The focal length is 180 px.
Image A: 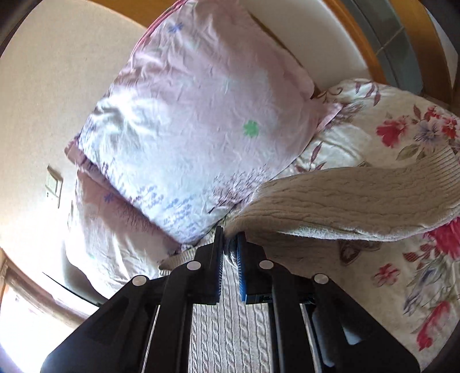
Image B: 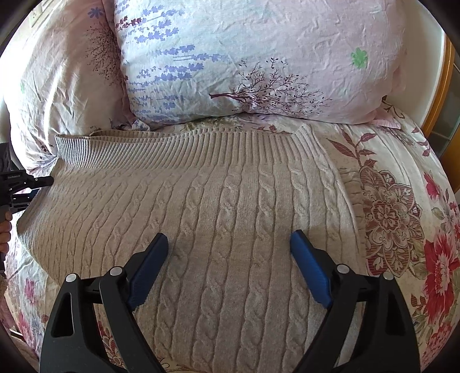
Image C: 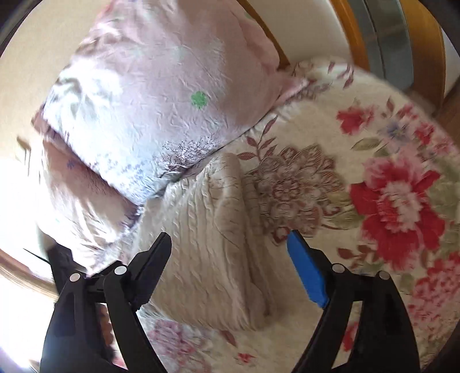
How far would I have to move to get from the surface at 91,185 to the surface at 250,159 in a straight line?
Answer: 36.0 cm
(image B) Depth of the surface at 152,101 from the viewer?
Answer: 20.2 cm
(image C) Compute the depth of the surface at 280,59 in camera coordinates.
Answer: 29.2 cm
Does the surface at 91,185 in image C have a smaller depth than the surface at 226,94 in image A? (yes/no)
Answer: No
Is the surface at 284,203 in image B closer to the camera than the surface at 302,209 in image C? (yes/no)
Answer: Yes
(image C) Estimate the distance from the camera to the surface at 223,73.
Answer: 20.1 cm
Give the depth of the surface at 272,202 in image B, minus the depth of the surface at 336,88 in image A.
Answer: -16.0 cm
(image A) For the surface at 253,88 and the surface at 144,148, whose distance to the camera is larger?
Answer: The surface at 144,148
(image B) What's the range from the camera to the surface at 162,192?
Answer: 14.9 cm
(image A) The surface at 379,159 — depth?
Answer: 16.6 cm
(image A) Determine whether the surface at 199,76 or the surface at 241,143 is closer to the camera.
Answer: The surface at 199,76
